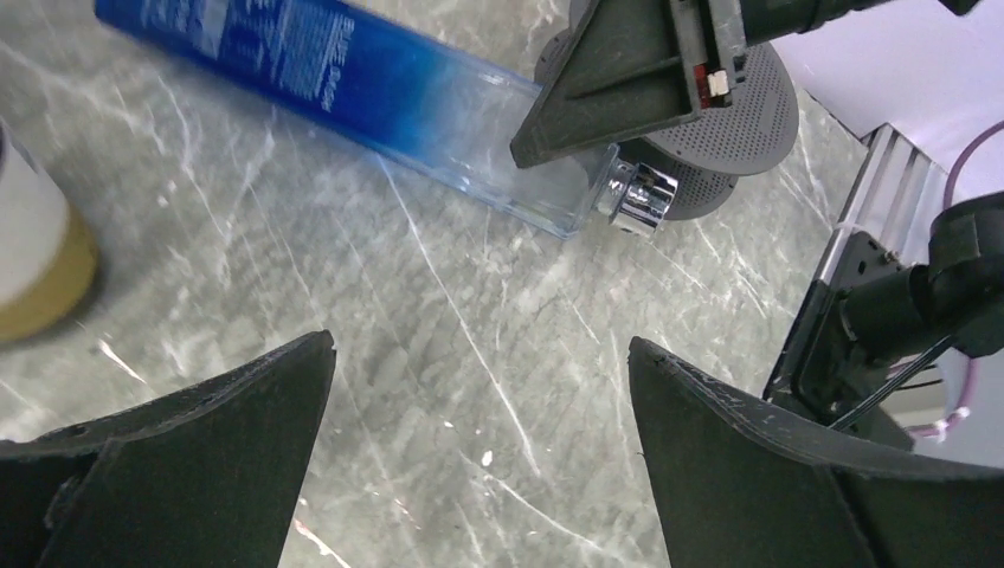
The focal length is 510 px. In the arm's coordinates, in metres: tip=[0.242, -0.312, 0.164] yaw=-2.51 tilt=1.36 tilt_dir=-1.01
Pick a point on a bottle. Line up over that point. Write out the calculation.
Bottle: at (399, 91)
Going straight down, the gripper lands at: (399, 434)
Offset right in the picture ≈ -0.030 m
Offset up in the picture ≈ 0.140 m
Picture right, in the arm's axes = (cos(yaw), sin(yaw)) = (cos(-2.51), sin(-2.51)) = (-0.807, -0.590)
Picture up, in the arm's axes = (-sin(yaw), cos(yaw)) = (0.590, -0.807)
Move = offset right · picture right + offset up · picture up = -0.030 · (-0.807, -0.590) + 0.140 · (0.590, -0.807) = (0.107, -0.095) m
New position = tip + move = (0.242, -0.312) + (0.107, -0.095) = (0.349, -0.407) m
Length of the move = √(0.107² + (-0.095)²) = 0.143 m
Lined up before moving (within 0.02 m)? 0.143 ≥ 0.02, so no
